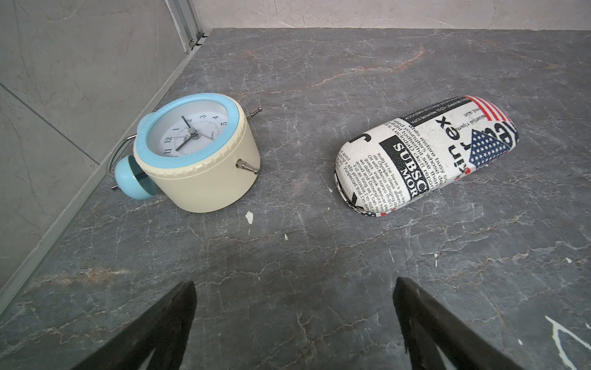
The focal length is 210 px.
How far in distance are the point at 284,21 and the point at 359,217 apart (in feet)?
1.207

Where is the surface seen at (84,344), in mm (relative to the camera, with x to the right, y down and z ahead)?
(-129, 97, 127)

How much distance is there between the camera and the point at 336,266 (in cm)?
14.5

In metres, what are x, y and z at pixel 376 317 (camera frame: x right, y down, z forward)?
(0.050, 0.081, 0.128)

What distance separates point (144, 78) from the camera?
12.74 inches

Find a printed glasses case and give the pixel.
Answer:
[425,156]

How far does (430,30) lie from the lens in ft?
1.068

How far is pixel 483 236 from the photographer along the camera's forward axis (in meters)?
0.152

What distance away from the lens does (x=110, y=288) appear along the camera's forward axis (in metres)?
0.143

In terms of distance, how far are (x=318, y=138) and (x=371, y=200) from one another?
8.9cm

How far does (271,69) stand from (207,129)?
168mm

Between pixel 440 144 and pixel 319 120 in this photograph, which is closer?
pixel 440 144

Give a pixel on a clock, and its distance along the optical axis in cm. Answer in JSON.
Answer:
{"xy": [194, 150], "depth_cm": 14.8}

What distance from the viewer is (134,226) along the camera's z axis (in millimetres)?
168

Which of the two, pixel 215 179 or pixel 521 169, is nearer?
pixel 215 179

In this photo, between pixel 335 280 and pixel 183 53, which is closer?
pixel 335 280

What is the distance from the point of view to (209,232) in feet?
0.532

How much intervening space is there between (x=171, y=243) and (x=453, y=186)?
0.235 metres

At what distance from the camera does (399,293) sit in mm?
93
